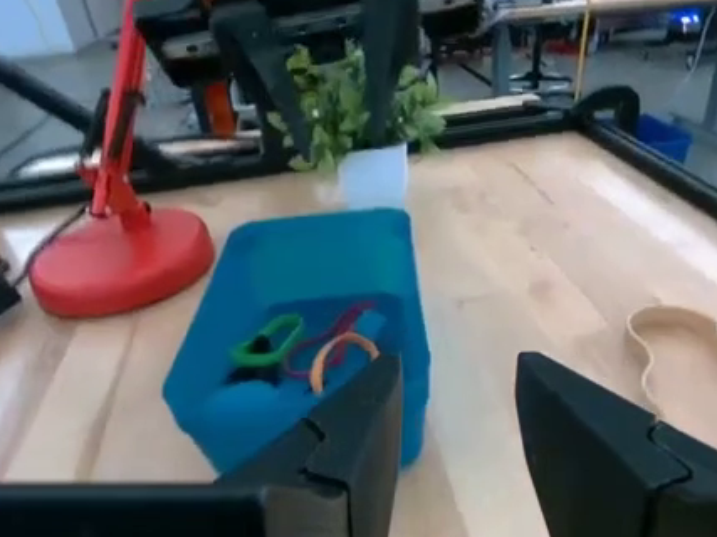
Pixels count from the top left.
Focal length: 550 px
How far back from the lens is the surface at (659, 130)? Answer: approx. 2480 millimeters
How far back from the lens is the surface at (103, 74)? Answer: approx. 4775 millimeters
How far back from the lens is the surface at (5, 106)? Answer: approx. 4571 millimeters
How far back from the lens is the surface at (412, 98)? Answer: approx. 472 millimeters
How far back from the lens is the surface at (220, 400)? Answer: approx. 263 millimeters
